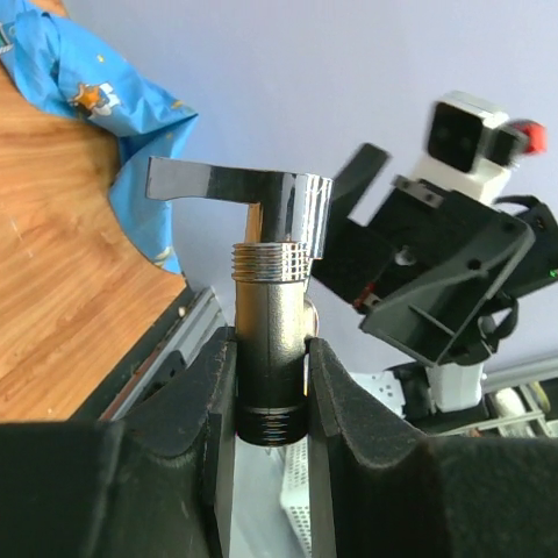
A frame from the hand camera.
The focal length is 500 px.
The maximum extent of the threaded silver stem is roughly 19 millimeters.
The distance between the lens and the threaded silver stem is 124 millimeters.
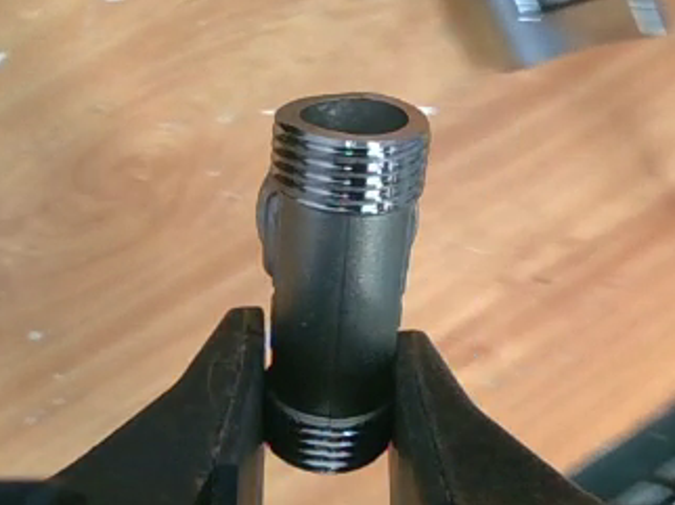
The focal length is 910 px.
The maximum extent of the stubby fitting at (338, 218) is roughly 52 millimeters.
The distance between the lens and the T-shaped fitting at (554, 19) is 248 millimeters.
